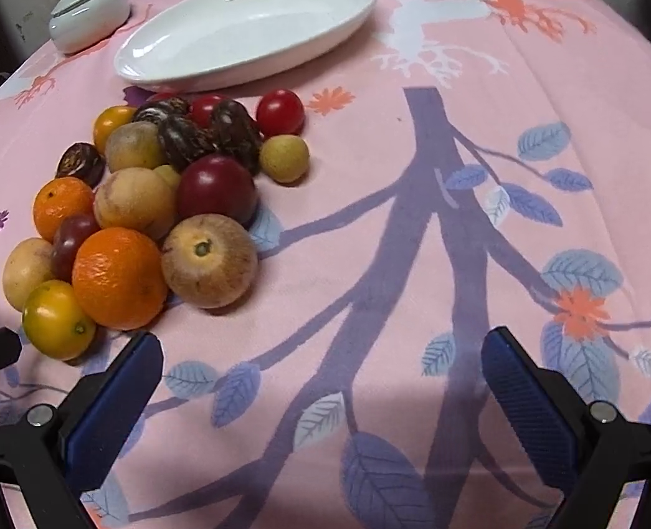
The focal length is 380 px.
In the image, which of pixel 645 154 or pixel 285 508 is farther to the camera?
pixel 645 154

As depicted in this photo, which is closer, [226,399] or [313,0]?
[226,399]

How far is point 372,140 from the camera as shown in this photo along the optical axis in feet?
0.70

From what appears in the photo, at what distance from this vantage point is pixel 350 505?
0.388ft

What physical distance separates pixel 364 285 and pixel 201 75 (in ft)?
0.59

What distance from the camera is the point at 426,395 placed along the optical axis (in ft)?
0.45

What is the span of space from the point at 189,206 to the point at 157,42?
28.8 cm

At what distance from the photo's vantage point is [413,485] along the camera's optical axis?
0.12m

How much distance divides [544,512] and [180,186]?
212 millimetres

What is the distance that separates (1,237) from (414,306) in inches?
12.05

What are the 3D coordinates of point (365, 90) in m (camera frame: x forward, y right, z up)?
(0.243, 0.028, 0.119)

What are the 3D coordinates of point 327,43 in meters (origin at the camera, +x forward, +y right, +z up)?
(0.243, 0.002, 0.158)

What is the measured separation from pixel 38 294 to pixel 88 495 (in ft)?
0.32

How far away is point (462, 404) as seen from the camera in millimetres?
132

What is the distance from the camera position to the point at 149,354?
0.335 ft

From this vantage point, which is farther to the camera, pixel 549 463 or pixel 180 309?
pixel 180 309

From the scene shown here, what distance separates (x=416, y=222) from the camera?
0.18m

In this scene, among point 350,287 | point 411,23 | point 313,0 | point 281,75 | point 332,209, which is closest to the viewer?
point 350,287

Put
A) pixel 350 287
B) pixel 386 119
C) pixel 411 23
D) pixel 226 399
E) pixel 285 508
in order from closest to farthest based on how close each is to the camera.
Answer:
1. pixel 285 508
2. pixel 226 399
3. pixel 350 287
4. pixel 386 119
5. pixel 411 23

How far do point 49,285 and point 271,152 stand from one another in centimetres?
13.5

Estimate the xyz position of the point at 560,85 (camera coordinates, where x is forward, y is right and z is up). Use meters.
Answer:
(0.214, 0.170, 0.123)

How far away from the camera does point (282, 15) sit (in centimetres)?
33.3

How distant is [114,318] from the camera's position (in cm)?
14.7
